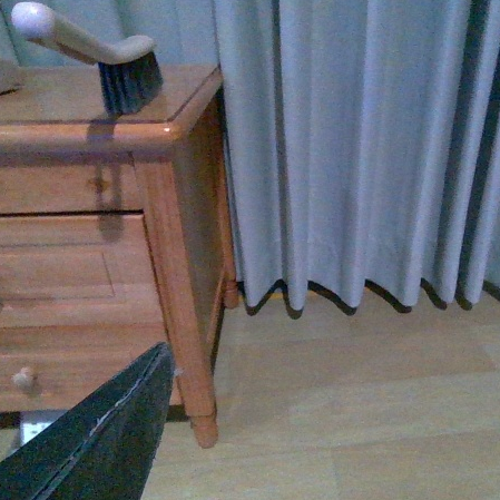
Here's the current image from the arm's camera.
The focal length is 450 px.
**Question:** left/right distance from the fingertips to the handle at (x=45, y=27)
Roughly is fine.
**Answer:** Estimate: 216 mm to the left.

**Question:** Report the handle at (x=45, y=27)'s offset above or below the gripper's aim line in the gripper frame. Roughly is fine.
**Answer:** I'd say 56 mm up.

**Question:** From the fingertips, how far forward (along the gripper axis) is the handle at (x=45, y=27)? Roughly is fine.
**Answer:** About 305 mm, forward only.

